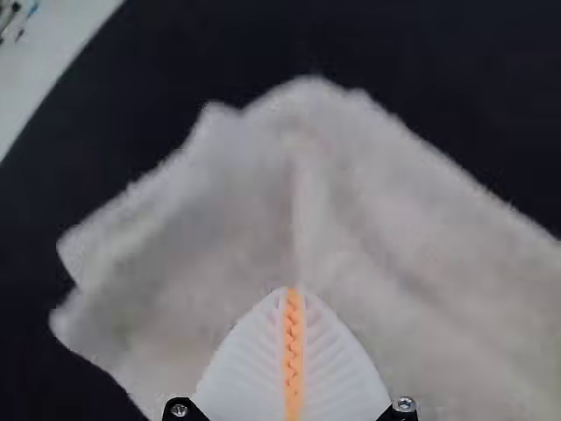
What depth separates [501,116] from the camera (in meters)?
0.162

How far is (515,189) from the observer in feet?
0.481

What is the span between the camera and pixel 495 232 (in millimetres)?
144

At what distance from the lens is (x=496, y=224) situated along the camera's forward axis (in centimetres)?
14.5

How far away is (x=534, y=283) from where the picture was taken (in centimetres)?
12.9

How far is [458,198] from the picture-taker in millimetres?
157
